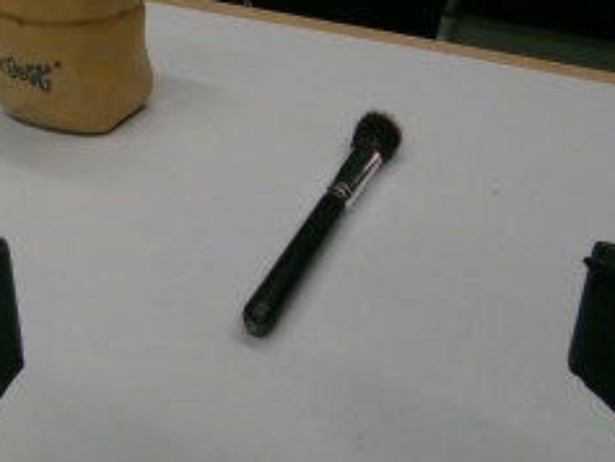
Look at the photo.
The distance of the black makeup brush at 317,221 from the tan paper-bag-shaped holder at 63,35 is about 5.8 in.
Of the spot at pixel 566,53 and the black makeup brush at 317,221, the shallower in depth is the black makeup brush at 317,221.
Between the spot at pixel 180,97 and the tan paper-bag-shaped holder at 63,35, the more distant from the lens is the spot at pixel 180,97.
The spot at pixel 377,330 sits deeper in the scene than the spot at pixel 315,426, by 1.3 in.
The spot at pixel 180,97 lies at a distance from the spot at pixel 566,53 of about 59.3 in.
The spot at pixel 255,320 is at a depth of 6.9 in.
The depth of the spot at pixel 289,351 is 7.0 in.
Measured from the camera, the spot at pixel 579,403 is 6.8 in away.
